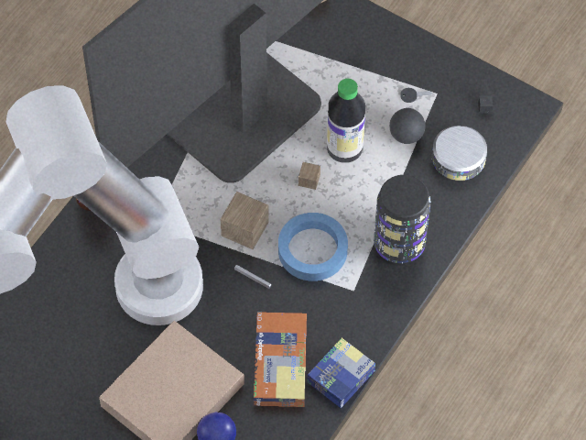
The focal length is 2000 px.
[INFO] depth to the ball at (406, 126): 3.12m
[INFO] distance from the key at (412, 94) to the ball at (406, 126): 0.10m
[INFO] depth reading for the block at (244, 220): 3.03m
